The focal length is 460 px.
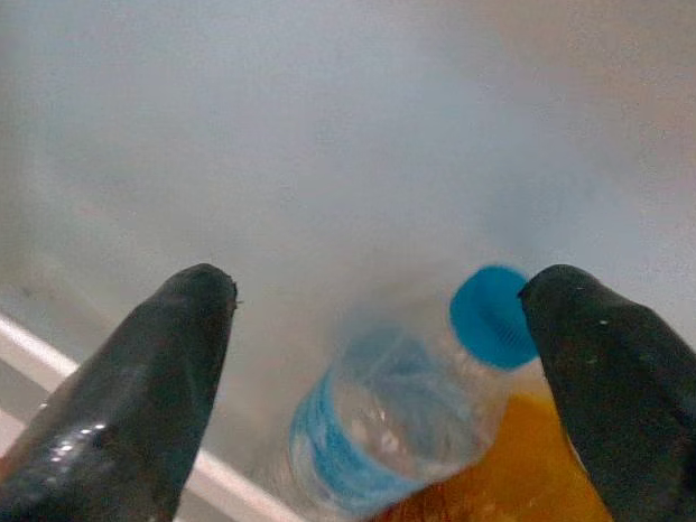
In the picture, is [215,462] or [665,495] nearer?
[665,495]

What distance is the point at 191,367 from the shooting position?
0.072 metres

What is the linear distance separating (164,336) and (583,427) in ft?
0.238

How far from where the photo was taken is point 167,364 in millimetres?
65

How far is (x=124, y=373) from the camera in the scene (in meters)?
0.061

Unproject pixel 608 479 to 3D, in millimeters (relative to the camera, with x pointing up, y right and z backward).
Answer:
(-36, 42, -73)

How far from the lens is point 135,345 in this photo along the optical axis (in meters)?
0.066

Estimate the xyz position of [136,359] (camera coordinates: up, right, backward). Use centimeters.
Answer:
(-1.4, -3.0, -6.3)

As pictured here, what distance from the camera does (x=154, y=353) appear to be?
2.52 inches

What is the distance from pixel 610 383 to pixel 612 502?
0.020 metres

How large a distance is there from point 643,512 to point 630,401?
1.6 cm

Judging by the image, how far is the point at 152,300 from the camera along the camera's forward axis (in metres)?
0.077

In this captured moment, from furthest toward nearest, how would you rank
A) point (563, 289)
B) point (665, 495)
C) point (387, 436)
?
point (387, 436) → point (563, 289) → point (665, 495)

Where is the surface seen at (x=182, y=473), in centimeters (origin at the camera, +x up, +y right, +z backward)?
(-3.4, -2.6, -7.1)

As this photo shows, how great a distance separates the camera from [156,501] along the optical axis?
6.4cm

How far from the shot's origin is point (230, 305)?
3.75 inches

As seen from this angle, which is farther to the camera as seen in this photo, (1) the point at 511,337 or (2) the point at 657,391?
(1) the point at 511,337

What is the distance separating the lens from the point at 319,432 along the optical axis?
16.7 centimetres

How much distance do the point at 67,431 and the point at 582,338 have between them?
0.079 m

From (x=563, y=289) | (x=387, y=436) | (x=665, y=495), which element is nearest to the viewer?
(x=665, y=495)

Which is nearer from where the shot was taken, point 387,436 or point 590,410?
point 590,410

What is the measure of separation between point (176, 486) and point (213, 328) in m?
0.026

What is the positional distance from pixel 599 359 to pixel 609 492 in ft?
0.071
